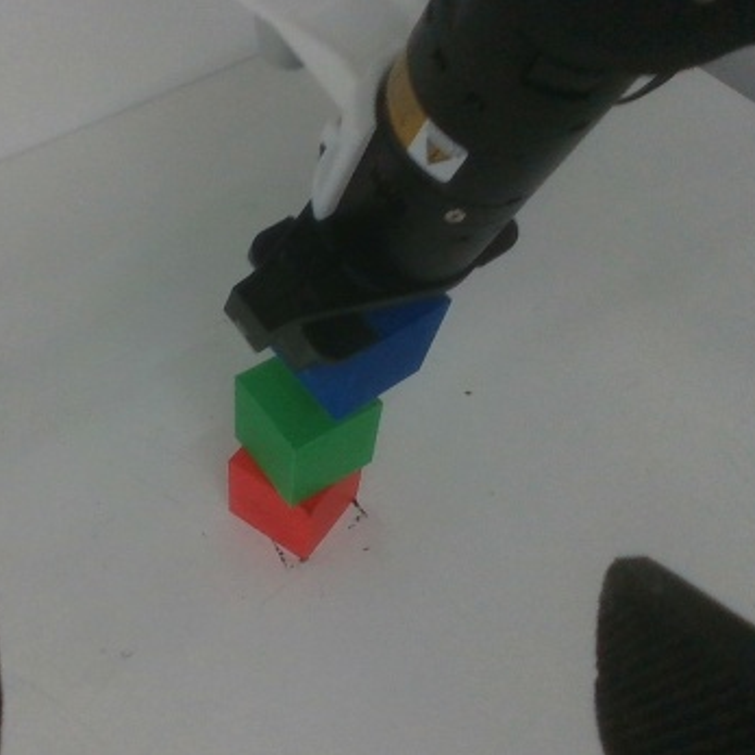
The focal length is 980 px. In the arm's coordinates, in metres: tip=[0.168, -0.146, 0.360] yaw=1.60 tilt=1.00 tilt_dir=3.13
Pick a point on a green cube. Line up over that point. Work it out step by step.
Green cube: at (312, 449)
Where the gripper would land: below the picture
Gap right in the picture ≈ 0.032 m
Gap up in the picture ≈ 0.195 m
Picture right, in the arm's axes = (cos(yaw), sin(yaw)) = (cos(1.60), sin(1.60)) = (-0.029, 1.000)
Picture up, in the arm's axes = (-sin(yaw), cos(yaw)) = (-1.000, -0.029)
Move = gap right × picture right + gap up × picture up = 0.032 × (-0.029, 1.000) + 0.195 × (-1.000, -0.029) = (-0.196, 0.026) m
New position = tip + move = (0.168, -0.146) + (-0.196, 0.026) = (-0.028, -0.120) m
Distance to move = √((-0.196)² + 0.026²) = 0.198 m
Lined up before moving (within 0.02 m)? 0.198 ≥ 0.02, so no
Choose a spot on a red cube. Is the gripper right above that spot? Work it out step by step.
Red cube: at (296, 525)
Where the gripper would land: below the picture
Gap right in the picture ≈ 0.030 m
Gap up in the picture ≈ 0.193 m
Picture right, in the arm's axes = (cos(yaw), sin(yaw)) = (cos(1.60), sin(1.60)) = (-0.029, 1.000)
Picture up, in the arm's axes = (-sin(yaw), cos(yaw)) = (-1.000, -0.029)
Move = gap right × picture right + gap up × picture up = 0.030 × (-0.029, 1.000) + 0.193 × (-1.000, -0.029) = (-0.194, 0.024) m
New position = tip + move = (0.168, -0.146) + (-0.194, 0.024) = (-0.026, -0.122) m
Distance to move = √((-0.194)² + 0.024²) = 0.195 m
Lined up (within 0.02 m)? 0.195 ≥ 0.02, so no
